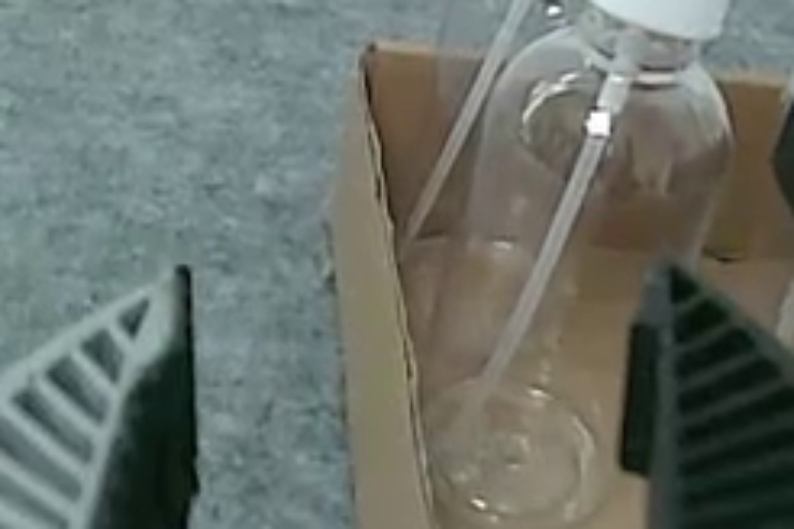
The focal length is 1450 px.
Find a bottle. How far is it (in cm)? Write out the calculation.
Position in the image: (601, 130)
Edges: (485, 103), (722, 186)
Size in the image = sqrt((722 - 485)^2 + (186 - 103)^2) = 251 px
Actual size: about 4.2 cm
Distance from the camera = focal length * actual size / size in the image = 1450 * 4.2 / 251 = 24.3 cm
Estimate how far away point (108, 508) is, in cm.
9.6
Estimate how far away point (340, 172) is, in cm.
33.9
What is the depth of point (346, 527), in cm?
27.5
